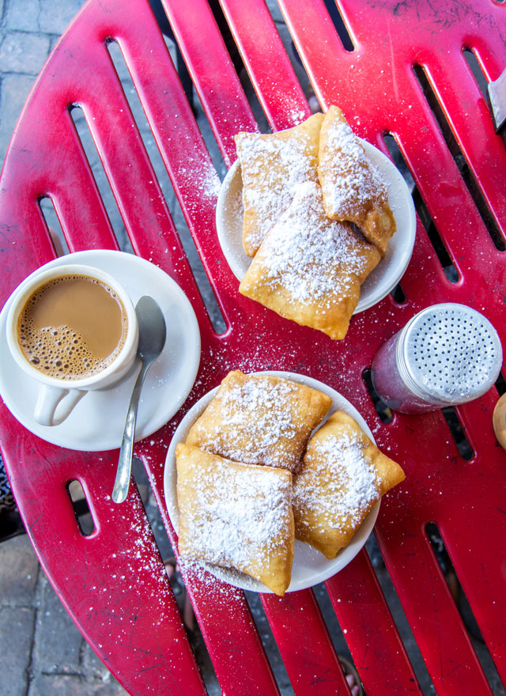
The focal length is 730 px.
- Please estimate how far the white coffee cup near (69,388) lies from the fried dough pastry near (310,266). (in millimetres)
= 183
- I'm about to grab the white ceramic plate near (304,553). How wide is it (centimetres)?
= 15.3
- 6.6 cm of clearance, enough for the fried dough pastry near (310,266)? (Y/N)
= N.
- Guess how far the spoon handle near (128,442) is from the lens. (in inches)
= 20.5
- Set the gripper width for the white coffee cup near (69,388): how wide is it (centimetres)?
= 8.8
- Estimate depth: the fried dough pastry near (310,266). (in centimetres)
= 50.1
